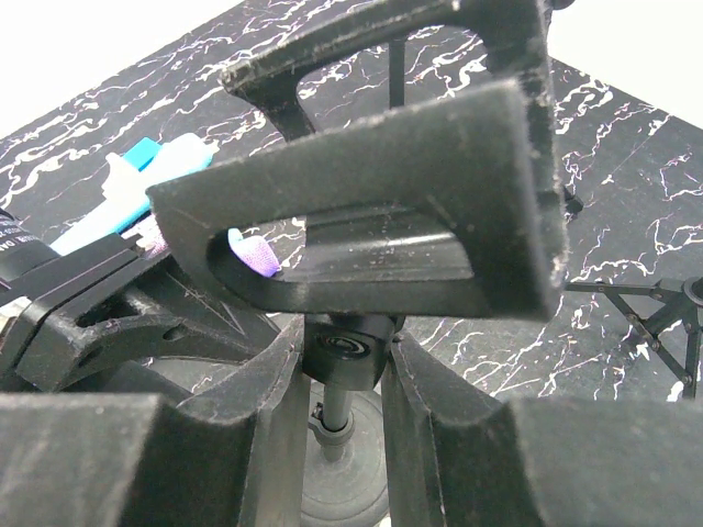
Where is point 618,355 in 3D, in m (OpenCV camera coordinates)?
(0.226, 0.074, 0.362)

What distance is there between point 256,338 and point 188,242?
0.429ft

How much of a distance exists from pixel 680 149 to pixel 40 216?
0.723 m

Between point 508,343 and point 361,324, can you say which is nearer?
point 361,324

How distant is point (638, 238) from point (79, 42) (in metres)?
0.753

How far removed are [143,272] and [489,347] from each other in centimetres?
30.1

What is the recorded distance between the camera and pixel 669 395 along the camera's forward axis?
1.126 ft

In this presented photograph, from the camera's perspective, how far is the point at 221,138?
0.530 m

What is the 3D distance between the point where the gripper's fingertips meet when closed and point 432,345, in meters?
0.248

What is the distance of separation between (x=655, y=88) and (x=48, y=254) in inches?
23.62

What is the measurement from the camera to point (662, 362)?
14.00 inches

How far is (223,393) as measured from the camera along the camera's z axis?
0.263 ft

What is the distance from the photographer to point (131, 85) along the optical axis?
1.967ft

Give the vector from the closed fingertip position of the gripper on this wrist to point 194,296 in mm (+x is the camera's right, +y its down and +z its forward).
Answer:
(-65, -7, 33)

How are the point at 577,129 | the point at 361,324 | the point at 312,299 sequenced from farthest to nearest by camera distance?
the point at 577,129 → the point at 361,324 → the point at 312,299

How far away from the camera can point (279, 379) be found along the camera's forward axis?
8.9cm

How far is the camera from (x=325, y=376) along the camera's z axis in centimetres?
11.6

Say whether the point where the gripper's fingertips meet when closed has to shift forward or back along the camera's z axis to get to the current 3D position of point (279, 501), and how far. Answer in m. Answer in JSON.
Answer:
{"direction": "back", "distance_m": 0.078}

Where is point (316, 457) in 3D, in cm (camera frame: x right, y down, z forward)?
(-2.8, 14.9, 33.8)

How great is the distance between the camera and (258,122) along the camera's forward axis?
0.539 meters

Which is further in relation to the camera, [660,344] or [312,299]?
[660,344]

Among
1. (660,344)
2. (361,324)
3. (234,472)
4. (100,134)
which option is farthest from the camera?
(100,134)

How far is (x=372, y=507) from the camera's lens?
1.048ft

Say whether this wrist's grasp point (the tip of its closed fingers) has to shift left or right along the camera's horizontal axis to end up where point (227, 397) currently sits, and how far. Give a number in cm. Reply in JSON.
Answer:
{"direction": "left", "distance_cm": 2.1}

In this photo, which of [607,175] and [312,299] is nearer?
[312,299]

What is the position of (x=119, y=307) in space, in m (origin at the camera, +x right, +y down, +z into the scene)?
(-0.079, 0.014, 0.145)

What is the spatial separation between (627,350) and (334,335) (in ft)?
1.163
